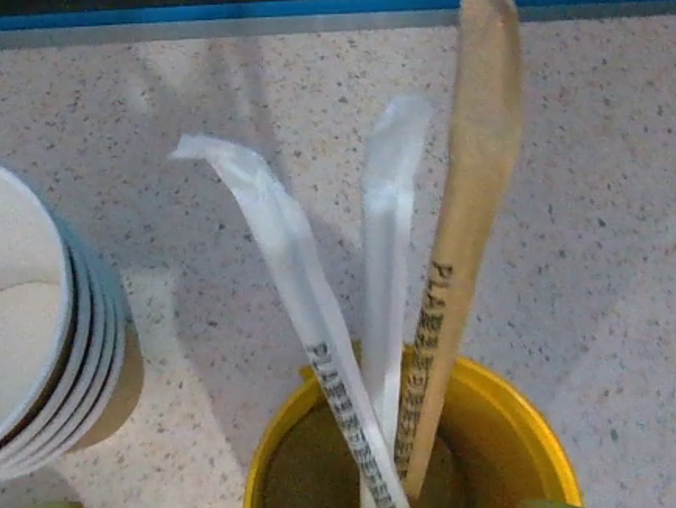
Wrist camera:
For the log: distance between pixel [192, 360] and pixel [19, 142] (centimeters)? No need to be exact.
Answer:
Roughly 15 cm.
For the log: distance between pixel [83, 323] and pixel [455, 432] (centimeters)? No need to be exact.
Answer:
Roughly 16 cm.
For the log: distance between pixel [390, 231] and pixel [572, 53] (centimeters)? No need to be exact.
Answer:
Roughly 26 cm.
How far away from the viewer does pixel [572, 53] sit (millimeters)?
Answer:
Roughly 354 mm.
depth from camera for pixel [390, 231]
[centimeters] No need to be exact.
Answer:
Roughly 14 cm.
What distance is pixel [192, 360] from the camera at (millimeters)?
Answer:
Roughly 280 mm.
